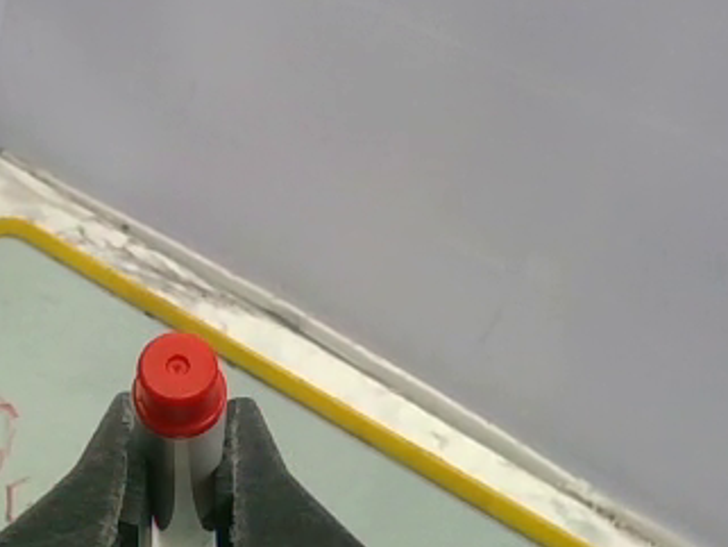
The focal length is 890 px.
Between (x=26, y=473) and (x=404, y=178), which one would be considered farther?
(x=404, y=178)

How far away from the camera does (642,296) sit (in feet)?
2.037

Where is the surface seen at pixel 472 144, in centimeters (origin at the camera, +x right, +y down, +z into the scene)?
(7.4, -9.0, 64.5)

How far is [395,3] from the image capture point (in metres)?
0.646

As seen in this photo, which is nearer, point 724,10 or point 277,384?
point 277,384

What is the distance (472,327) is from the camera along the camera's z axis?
2.212 feet

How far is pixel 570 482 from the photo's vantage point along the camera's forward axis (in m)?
0.653

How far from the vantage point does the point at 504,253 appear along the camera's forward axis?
652 mm

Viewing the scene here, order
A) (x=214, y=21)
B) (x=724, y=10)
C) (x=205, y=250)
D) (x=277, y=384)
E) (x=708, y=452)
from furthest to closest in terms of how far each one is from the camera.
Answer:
(x=205, y=250) > (x=214, y=21) > (x=708, y=452) > (x=724, y=10) > (x=277, y=384)

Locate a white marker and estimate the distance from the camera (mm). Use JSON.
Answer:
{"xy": [180, 396], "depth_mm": 94}

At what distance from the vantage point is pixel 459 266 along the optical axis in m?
0.669

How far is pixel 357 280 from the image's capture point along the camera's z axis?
0.705 m

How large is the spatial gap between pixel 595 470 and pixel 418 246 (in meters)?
0.205

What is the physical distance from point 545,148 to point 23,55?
0.480 m

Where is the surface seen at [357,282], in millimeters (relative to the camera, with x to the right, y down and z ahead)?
(-7, 7, 705)

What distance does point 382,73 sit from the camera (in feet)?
2.170

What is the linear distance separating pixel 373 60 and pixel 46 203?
0.989 feet

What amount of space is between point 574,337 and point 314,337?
19.6 cm
